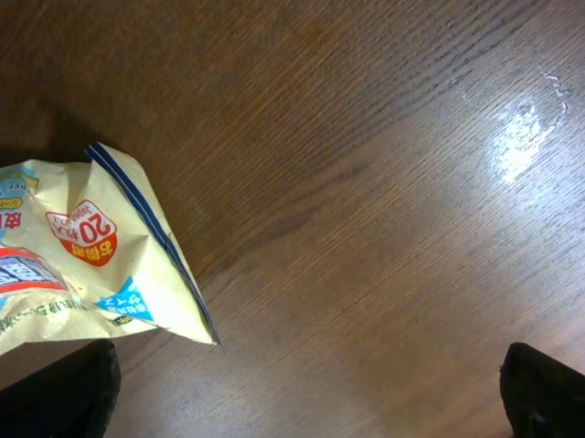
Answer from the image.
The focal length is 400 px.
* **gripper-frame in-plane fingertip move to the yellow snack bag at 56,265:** left: 12 cm / down: 3 cm
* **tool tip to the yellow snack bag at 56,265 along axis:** 9 cm
